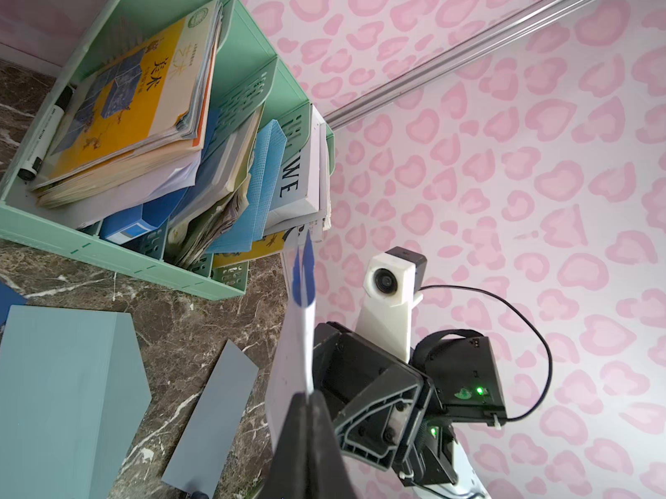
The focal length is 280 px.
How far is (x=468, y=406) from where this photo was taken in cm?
24.7

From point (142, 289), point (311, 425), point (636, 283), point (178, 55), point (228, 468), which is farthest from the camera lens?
point (636, 283)

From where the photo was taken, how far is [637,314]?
0.553m

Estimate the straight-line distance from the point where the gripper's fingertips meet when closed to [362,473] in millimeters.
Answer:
875

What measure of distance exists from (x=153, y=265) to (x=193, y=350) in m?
0.181

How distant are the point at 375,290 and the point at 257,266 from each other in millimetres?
491

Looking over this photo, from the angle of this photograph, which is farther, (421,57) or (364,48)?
(421,57)

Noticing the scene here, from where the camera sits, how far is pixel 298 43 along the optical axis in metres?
0.479

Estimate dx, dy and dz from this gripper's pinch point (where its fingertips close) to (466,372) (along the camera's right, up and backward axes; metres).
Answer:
(0.121, -0.048, -0.155)

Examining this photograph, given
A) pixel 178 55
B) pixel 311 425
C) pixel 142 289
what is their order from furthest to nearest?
pixel 142 289 → pixel 178 55 → pixel 311 425

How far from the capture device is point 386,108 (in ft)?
2.302

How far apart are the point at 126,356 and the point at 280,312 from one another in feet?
1.204

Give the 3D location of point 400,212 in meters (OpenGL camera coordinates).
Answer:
(0.164, 0.086, -0.712)

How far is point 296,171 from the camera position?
0.405 metres

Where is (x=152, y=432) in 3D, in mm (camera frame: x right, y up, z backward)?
(-269, -256, -394)

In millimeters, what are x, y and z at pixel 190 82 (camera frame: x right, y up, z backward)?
(-137, 149, -254)

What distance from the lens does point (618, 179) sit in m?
0.547

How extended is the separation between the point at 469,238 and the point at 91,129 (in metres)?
0.691

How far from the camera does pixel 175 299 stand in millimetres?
462

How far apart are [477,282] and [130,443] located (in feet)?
2.268

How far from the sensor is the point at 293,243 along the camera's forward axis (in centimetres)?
43.5

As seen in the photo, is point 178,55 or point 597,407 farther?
point 597,407

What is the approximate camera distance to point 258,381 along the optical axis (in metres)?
0.594

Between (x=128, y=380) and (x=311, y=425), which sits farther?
(x=128, y=380)

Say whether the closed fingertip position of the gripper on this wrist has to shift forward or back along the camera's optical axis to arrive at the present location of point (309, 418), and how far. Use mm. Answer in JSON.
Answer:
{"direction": "back", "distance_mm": 18}

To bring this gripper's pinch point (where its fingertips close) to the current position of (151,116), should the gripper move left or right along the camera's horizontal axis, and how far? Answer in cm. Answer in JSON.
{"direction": "left", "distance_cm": 16.8}

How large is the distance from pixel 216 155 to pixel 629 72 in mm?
703
